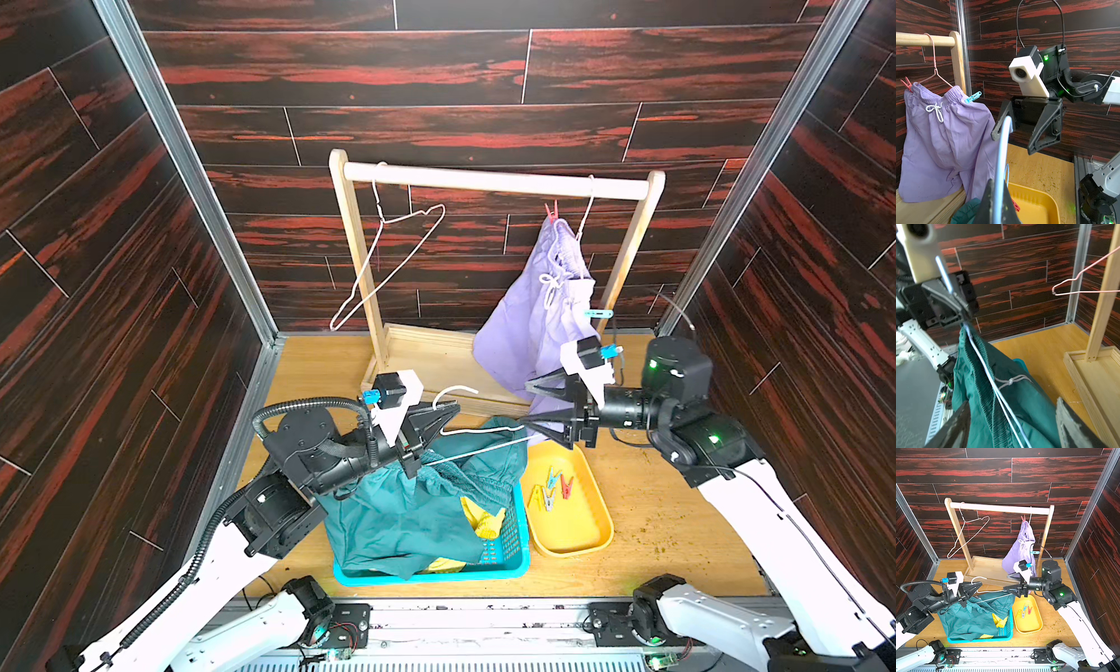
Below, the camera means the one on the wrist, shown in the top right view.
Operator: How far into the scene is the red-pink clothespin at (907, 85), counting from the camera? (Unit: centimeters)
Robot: 41.8 cm
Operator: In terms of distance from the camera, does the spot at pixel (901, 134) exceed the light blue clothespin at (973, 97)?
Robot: Yes
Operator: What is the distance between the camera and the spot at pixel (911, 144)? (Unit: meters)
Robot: 0.489 m
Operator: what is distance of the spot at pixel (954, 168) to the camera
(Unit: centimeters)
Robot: 45.8 cm
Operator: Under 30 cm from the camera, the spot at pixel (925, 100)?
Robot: No
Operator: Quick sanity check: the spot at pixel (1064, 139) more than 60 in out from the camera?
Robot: No
